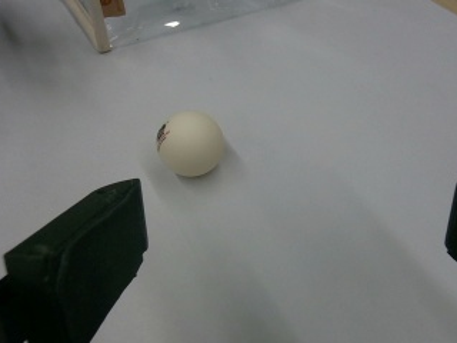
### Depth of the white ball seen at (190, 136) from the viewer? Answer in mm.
About 171 millimeters

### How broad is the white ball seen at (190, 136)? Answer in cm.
About 3.6 centimeters

